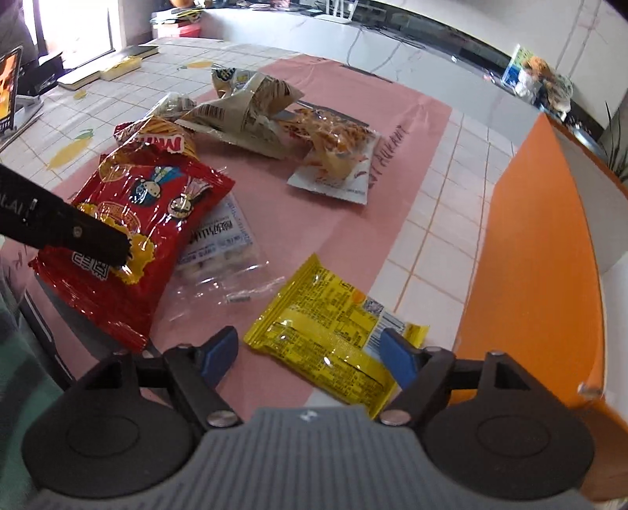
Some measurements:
quick check: the spot at x=530, y=140 or the spot at x=155, y=177 closer to cam?
Answer:
the spot at x=155, y=177
what is distance of the spot at x=265, y=97 to the camera
Answer in inches.
Answer:
9.3 in
If I'm looking through this camera, how far away is the spot at x=307, y=183 in inches?
Answer:
8.9 in
How distant is the spot at x=265, y=97 from the spot at x=530, y=140 in inches?
Answer:
10.1 in
Given the spot at x=408, y=41 and the spot at x=211, y=24, return the one closer to the camera.
Answer:
the spot at x=408, y=41
Say the depth of the spot at x=403, y=285. Answer in inches.
Answer:
7.7 in
What is the distance between the spot at x=155, y=177 and the spot at x=408, y=41, measured point to point in inches?
Answer:
66.0 in
